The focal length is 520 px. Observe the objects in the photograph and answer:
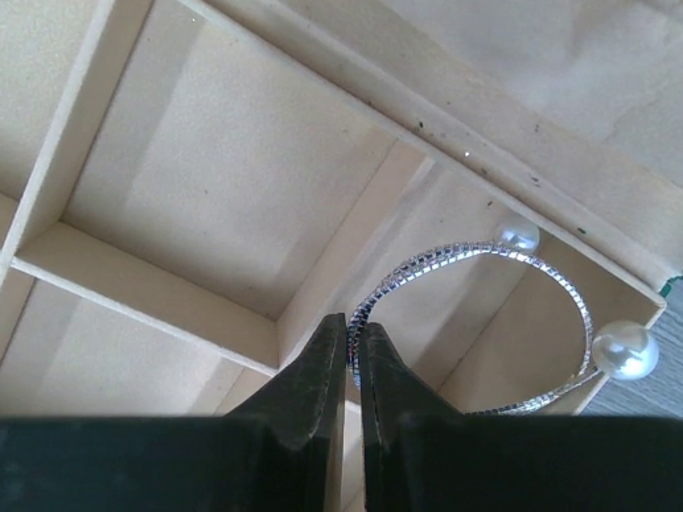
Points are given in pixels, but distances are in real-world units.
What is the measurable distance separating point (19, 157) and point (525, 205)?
14.1cm

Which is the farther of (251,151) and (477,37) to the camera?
(251,151)

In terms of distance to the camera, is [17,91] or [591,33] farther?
[17,91]

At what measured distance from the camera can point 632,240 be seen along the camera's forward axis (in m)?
0.126

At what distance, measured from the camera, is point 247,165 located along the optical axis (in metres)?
0.162

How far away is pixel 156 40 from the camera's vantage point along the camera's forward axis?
146mm

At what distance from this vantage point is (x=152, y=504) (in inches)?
1.22

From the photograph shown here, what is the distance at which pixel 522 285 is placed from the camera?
18.3 cm

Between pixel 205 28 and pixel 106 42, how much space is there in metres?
0.031

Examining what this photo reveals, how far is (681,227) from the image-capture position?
0.127m

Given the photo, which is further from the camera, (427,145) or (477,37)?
(427,145)

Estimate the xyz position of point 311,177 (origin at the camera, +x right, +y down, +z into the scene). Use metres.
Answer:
(-0.010, -0.025, 0.165)

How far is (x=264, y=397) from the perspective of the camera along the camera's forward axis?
0.088 m

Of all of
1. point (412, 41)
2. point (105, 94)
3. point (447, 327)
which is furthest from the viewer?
point (447, 327)

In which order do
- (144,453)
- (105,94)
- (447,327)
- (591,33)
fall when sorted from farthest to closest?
(447,327) → (105,94) → (591,33) → (144,453)

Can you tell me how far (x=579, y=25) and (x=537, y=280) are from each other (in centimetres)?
11.8

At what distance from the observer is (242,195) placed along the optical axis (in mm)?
165

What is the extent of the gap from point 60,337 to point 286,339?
0.257 ft

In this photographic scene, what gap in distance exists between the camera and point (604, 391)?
223mm

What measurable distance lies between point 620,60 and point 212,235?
12.7cm

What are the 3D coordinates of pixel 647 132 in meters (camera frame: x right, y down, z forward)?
(0.055, -0.022, 0.090)

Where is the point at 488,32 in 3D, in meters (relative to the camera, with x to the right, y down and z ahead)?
(0.022, -0.034, 0.078)

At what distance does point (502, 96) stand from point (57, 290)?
14.8 cm
